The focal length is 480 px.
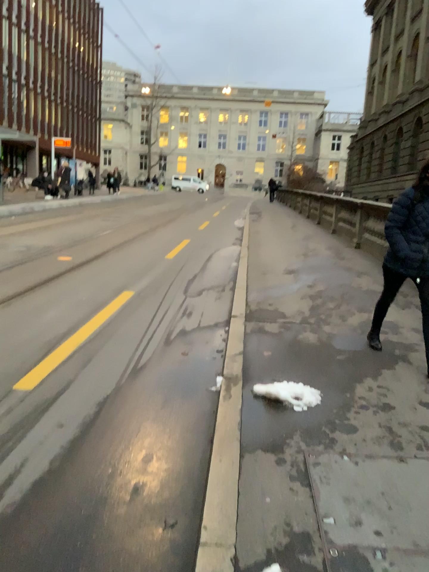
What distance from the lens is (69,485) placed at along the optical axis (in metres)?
2.37

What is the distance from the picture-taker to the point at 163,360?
4.11 metres

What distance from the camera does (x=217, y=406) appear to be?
3209 mm

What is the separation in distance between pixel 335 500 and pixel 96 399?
68.6 inches

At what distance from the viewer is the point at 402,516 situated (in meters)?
2.13

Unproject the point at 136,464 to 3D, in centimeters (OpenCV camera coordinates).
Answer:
(-42, 100, 256)

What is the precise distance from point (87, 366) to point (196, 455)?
1532 mm

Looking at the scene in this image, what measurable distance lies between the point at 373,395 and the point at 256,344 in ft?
4.21

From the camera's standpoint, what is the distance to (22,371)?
3727 millimetres

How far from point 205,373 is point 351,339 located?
1.51 m

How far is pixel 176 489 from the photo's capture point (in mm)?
2373

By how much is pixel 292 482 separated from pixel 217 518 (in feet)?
1.50

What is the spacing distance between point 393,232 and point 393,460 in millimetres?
1837

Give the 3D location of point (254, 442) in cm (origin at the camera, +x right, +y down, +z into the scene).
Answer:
(23, 92, 270)

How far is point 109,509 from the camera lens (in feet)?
7.24

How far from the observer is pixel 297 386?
3.44 metres

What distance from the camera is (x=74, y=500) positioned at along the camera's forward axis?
2258mm

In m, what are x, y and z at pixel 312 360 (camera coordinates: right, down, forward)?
(0.83, 0.67, 3.97)
